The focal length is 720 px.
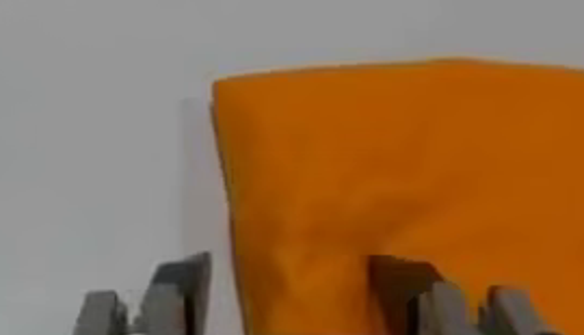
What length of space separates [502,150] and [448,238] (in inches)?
2.13

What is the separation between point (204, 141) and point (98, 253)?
62mm

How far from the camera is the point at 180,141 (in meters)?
0.266

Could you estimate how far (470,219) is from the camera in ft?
0.874

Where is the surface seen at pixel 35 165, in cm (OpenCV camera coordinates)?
(-8.9, -0.1, 24.3)

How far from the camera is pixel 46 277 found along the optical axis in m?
0.220

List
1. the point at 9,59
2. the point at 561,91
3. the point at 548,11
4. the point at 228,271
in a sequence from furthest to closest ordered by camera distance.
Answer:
1. the point at 548,11
2. the point at 561,91
3. the point at 9,59
4. the point at 228,271

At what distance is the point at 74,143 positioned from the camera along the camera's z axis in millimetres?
252

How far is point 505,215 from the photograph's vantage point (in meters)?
0.272

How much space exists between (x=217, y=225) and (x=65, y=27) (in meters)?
0.109

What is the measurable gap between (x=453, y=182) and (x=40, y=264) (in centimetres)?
15.1

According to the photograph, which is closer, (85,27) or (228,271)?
(228,271)

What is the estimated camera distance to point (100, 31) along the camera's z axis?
0.947 feet

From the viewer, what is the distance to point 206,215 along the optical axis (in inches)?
9.85

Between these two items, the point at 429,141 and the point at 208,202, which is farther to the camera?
the point at 429,141

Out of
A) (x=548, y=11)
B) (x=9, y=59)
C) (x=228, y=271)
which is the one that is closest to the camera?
(x=228, y=271)

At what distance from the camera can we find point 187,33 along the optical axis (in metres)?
0.302

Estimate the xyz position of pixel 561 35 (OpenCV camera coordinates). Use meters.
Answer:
(0.140, -0.069, 0.375)

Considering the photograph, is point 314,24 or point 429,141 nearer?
point 429,141

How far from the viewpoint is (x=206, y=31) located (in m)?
0.305

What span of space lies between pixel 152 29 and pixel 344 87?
0.085 m

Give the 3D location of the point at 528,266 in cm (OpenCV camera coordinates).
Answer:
(8.3, 3.5, 26.0)

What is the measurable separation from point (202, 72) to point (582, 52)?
0.667 feet
